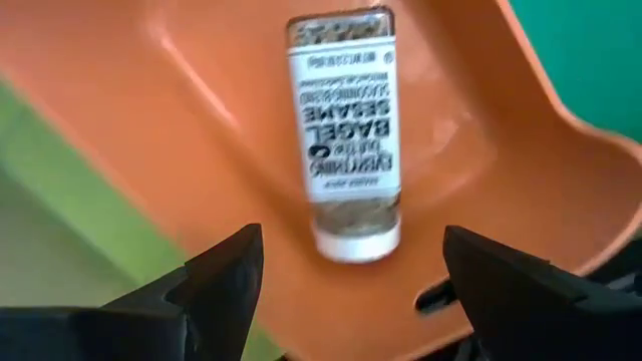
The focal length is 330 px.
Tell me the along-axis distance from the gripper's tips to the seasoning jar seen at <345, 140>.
3.7cm.
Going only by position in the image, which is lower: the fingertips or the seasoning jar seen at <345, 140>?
The fingertips.
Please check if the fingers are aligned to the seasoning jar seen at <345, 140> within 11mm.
No.
